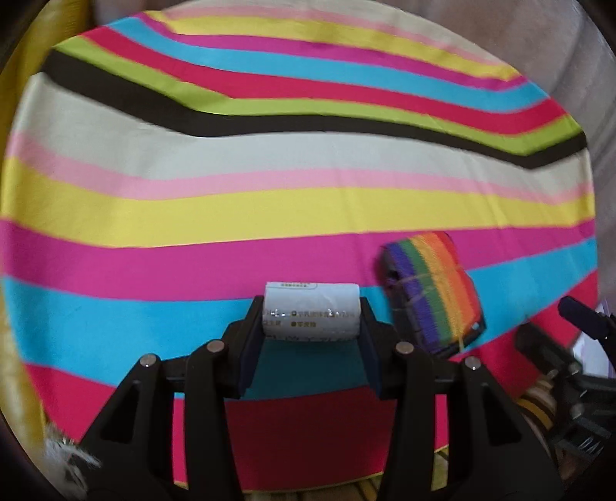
- the spot at pixel x=303, y=312 camera range: 101 millimeters
- lens-to-spot at pixel x=487, y=288 distance: 159 millimeters
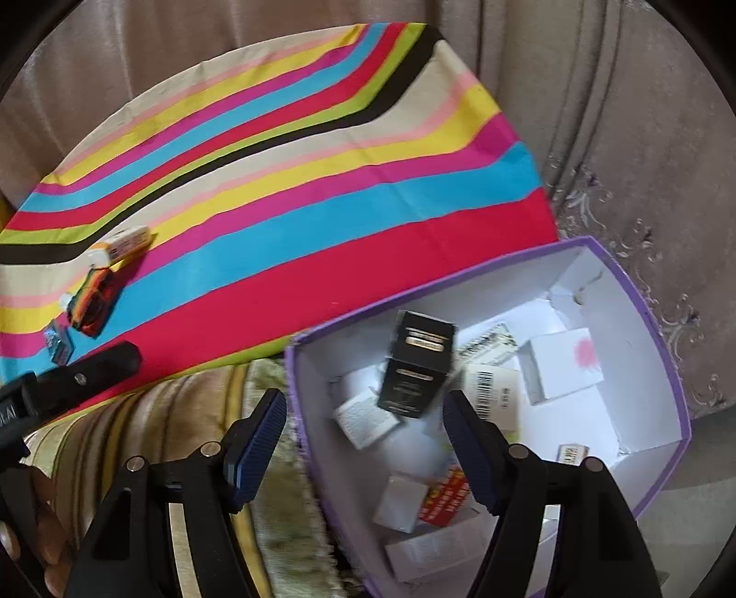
- the spot at pixel x=285, y=483 camera range: 126 millimeters
- lens-to-spot at pixel x=140, y=177 distance: 365 millimeters
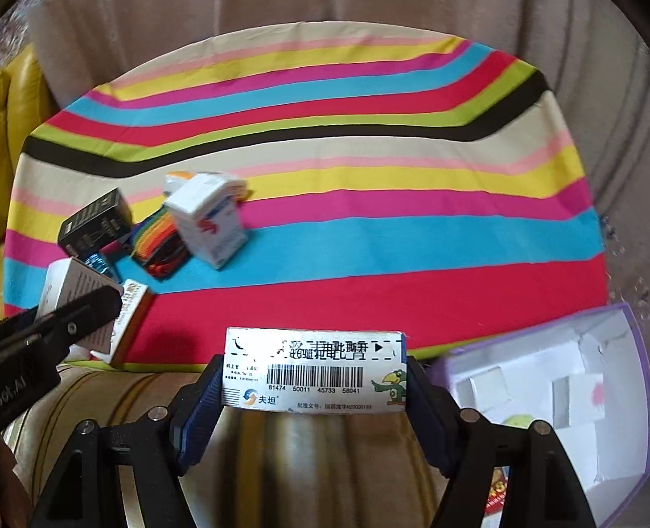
- the spot at pixel x=352, y=207 camera range: 263 millimeters
- lens-to-spot at pixel x=150, y=135 distance: 394 millimeters
